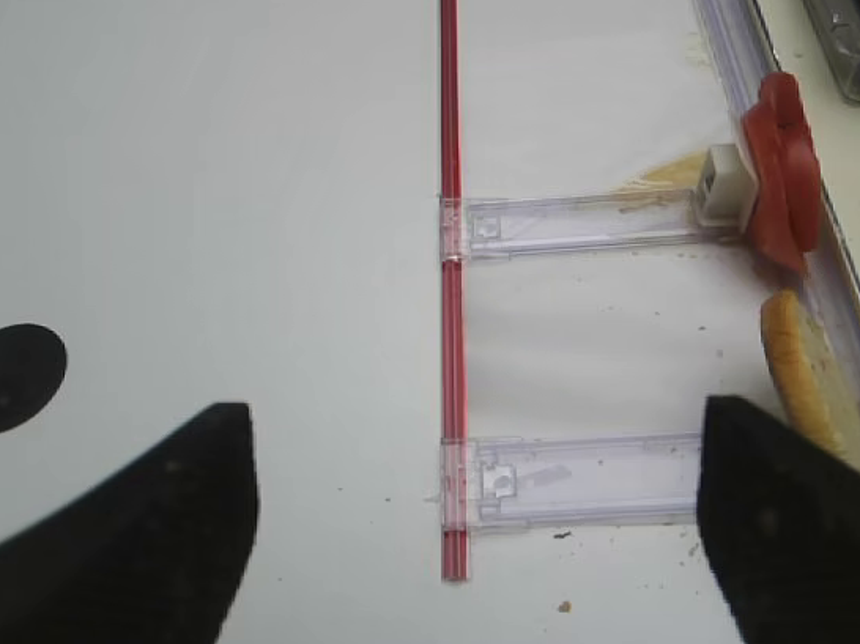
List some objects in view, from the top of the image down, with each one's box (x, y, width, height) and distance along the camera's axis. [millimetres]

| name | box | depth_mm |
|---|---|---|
| red plastic clip | [742, 72, 80, 202] | 351 |
| clear plastic strip | [441, 189, 298, 72] | 412 |
| clear plastic strip | [441, 433, 260, 98] | 335 |

